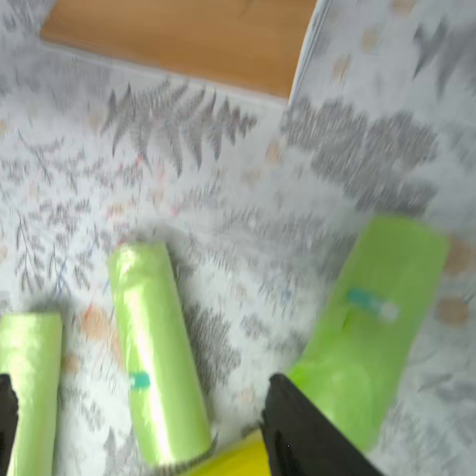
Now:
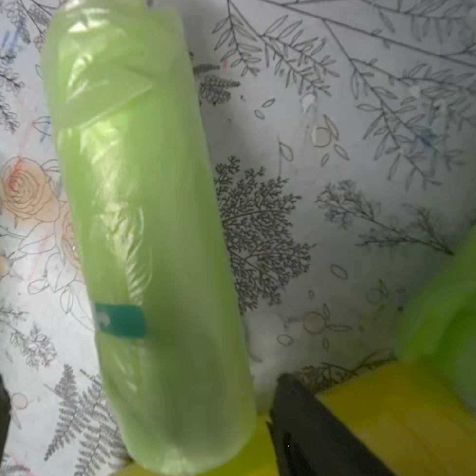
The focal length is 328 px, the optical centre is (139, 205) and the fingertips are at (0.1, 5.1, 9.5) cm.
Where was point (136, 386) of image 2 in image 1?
[148, 420]
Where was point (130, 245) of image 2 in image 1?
[144, 344]
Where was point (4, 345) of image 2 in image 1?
[75, 415]
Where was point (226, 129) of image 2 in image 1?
[192, 289]
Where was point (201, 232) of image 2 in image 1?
[177, 342]
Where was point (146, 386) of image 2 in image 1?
[153, 419]
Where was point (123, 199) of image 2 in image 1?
[141, 323]
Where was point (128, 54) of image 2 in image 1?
[142, 266]
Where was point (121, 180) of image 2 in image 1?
[140, 314]
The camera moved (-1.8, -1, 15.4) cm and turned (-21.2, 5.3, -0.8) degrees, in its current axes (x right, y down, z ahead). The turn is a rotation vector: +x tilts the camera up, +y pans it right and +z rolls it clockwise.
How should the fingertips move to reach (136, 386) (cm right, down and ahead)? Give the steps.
Same point in image 1: (148, 420)
Lens distortion: small, but non-square pixels can throw off triangulation
Estimated depth: about 10.7 cm
Right of the camera: about -0.1 cm
Down from the camera: about 5.5 cm
From the fingertips = (right, down, depth) - fingertips = (-0.1, 5.5, 10.7) - (0.1, 5.1, 9.5) = (-0.2, 0.4, 1.2) cm
Would closing now pinch that exact spot? maybe
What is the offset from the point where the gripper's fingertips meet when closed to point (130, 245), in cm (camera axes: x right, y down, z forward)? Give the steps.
Same point in image 1: (144, 344)
Lens distortion: small, but non-square pixels can throw off triangulation
Estimated depth: about 10.2 cm
Right of the camera = (x - centre x) * depth / focal length = (130 - 139) * 10.2 / 328 = -0.3 cm
Down from the camera = (y - centre y) * depth / focal length = (245 - 205) * 10.2 / 328 = 1.2 cm
From the fingertips = (right, down, depth) - fingertips = (-0.3, 1.2, 10.2) - (0.1, 5.1, 9.5) = (-0.4, -3.9, 0.7) cm
Would closing now pinch that exact spot? no
